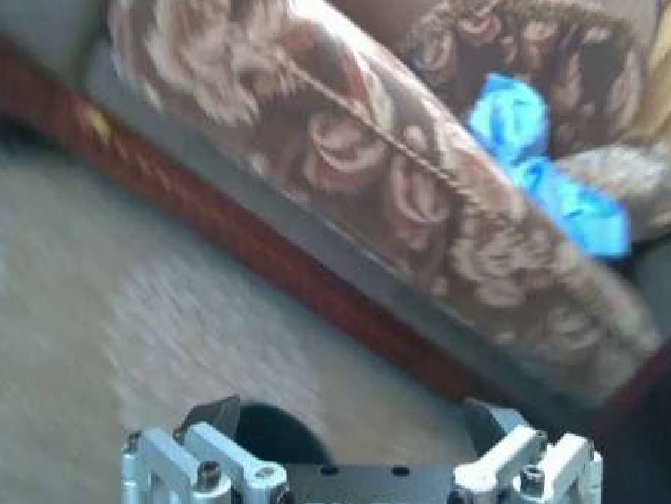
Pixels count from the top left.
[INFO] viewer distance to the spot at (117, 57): 31.1 inches.
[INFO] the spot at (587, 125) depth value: 63.4 inches.
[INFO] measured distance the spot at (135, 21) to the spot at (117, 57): 2.5 inches.
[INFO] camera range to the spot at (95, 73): 33.1 inches.
